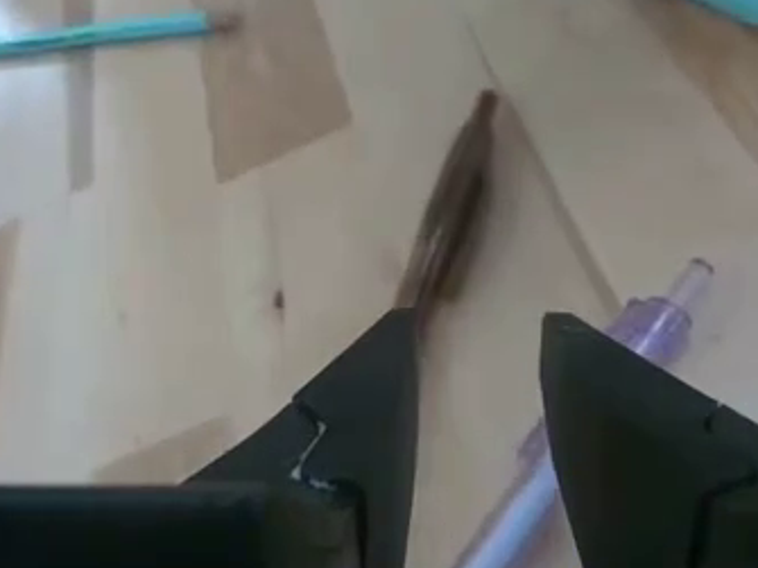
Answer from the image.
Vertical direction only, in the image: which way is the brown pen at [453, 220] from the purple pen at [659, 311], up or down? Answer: up
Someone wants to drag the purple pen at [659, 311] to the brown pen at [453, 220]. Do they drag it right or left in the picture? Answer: left
